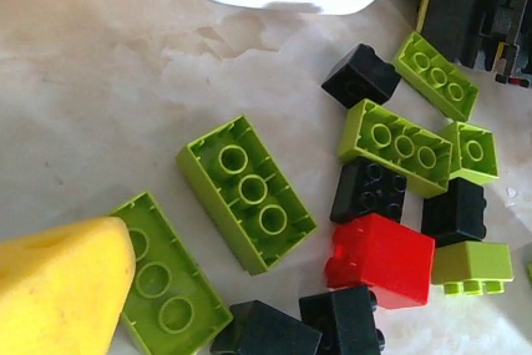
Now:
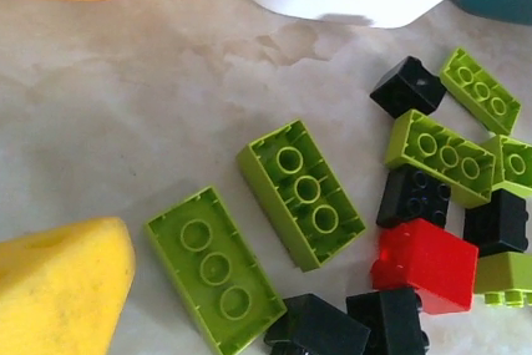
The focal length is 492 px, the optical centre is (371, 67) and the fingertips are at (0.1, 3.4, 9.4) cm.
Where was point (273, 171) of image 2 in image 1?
[215, 172]
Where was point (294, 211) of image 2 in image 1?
[239, 213]
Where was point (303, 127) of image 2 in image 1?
[247, 124]
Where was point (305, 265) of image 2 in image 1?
[253, 269]
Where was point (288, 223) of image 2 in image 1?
[232, 226]
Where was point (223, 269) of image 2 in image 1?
[162, 280]
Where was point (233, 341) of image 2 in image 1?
out of view
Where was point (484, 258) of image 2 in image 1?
[441, 248]
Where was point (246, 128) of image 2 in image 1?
[187, 127]
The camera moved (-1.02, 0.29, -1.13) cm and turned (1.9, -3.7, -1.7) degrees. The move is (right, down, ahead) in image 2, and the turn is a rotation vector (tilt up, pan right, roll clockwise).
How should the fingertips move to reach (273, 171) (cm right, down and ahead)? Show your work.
Same point in image 1: (215, 172)
Lens distortion: small
With the camera's turn undone = (215, 172) rotated by (-1.9, 3.7, 1.7) degrees = (245, 183)
Parallax in x = 245 - 273 = -28 px
Pixels from centre = 245 - 371 = -126 px
Depth = (focal length * move right - pixels from centre * move ahead) / parallax = (492 * (-1.02) - (-126) * (-1.13)) / (-28) = (-501.84 - 142.38) / (-28) = -644.22 / (-28) = 23.0 cm
Right of the camera = (x - centre x) * depth / focal length = (273 - 371) * 23.0 / 492 = -4.6 cm
Down from the camera = (y - centre y) * depth / focal length = (171 - 67) * 23.0 / 492 = 4.9 cm
From the fingertips = (right, down, depth) - fingertips = (-4.6, 4.9, 23.0) - (0.1, 3.4, 9.4) = (-4.7, 1.5, 13.6) cm
Between the fingers? no
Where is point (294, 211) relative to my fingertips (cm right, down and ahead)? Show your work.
Same point in image 1: (239, 213)
Lens distortion: small
With the camera's turn undone = (239, 213) rotated by (-1.9, 3.7, 1.7) degrees = (267, 225)
Parallax in x = 267 - 294 = -27 px
Pixels from centre = 267 - 371 = -104 px
Depth = (focal length * move right - pixels from centre * move ahead) / parallax = (492 * (-1.02) - (-104) * (-1.13)) / (-27) = (-501.84 - 117.52) / (-27) = -619.36 / (-27) = 22.9 cm
Right of the camera = (x - centre x) * depth / focal length = (294 - 371) * 22.9 / 492 = -3.6 cm
Down from the camera = (y - centre y) * depth / focal length = (211 - 67) * 22.9 / 492 = 6.7 cm
From the fingertips = (right, down, depth) - fingertips = (-3.6, 6.7, 22.9) - (0.1, 3.4, 9.4) = (-3.7, 3.3, 13.5) cm
Between the fingers? no
